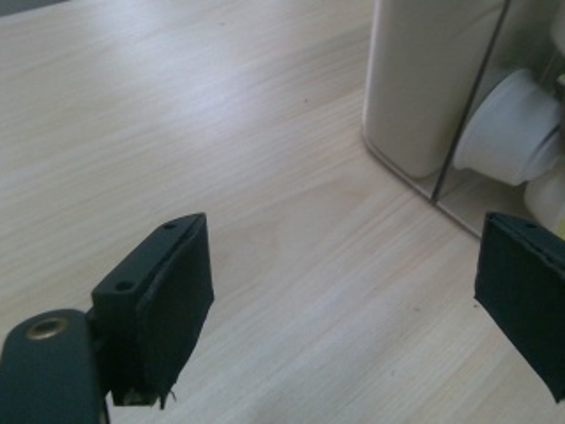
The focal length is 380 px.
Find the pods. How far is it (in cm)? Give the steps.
Pixel: (507, 128)
Opposite edges: (497, 178), (529, 73)
Span in pixels = √((529 − 497)² + (178 − 73)²) = 110 px
Real span ≈ 4.7 cm
Distance = focal length × real span / span in pixels = 380 × 4.7 / 110 = 16.2 cm
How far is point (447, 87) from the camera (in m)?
0.170
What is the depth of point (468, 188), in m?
0.217
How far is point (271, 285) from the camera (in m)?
0.183
